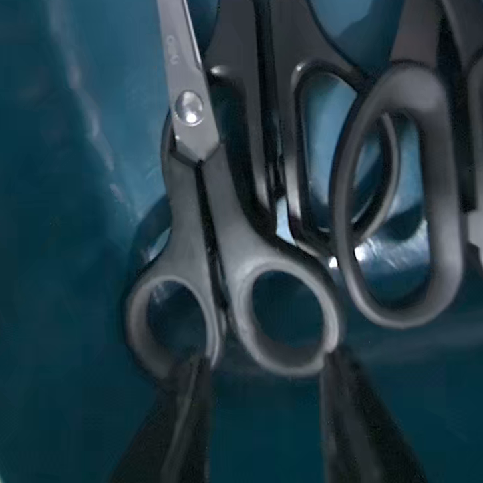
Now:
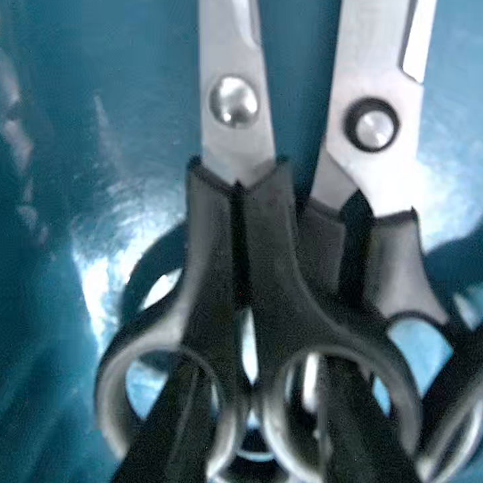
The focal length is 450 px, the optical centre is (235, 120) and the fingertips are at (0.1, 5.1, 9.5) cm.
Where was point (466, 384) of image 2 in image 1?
[363, 104]
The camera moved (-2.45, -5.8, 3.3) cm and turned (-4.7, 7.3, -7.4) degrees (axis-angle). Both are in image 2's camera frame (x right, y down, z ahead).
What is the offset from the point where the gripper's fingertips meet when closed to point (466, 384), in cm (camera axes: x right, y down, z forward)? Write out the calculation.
Same point in image 1: (363, 104)
Lens distortion: small
Corrected for the turn = (363, 104) rotated by (4.7, -7.3, 7.4) degrees = (307, 81)
Shift in y = 81 - 384 = -303 px
Pixels from centre = 81 - 120 = -39 px
Depth = (focal length · move down - pixels from centre · move ahead) / shift = (450 · (-5.8) - (-39) · 3.3) / (-303) = (-2610 - (-128.7)) / (-303) = -2481.3 / (-303) = 8.2 cm
Right of the camera ≈ 4.2 cm
Down from the camera ≈ 4.5 cm
Offset = (right, down, depth) - fingertips = (4.2, 4.5, 8.2) - (0.1, 5.1, 9.5) = (4.1, -0.6, -1.3) cm
Between the fingers? maybe
